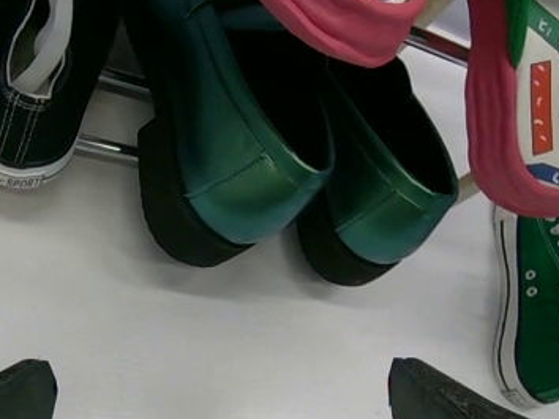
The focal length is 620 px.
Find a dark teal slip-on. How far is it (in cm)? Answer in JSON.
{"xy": [234, 147], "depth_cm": 32.7}
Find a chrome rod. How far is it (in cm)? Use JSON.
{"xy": [108, 150], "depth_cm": 40.9}
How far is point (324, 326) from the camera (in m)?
0.467
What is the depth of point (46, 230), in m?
0.388
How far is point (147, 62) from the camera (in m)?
0.383
